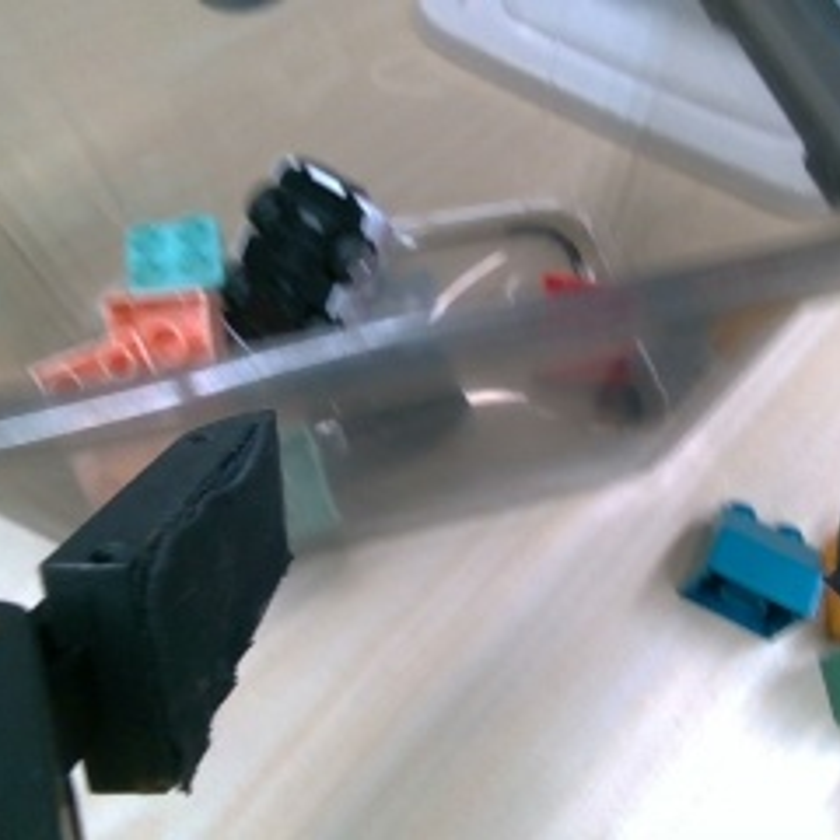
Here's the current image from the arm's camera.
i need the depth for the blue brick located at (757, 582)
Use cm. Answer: The blue brick located at (757, 582) sits about 21.3cm away.
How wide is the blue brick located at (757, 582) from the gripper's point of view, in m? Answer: My estimate is 0.032m.
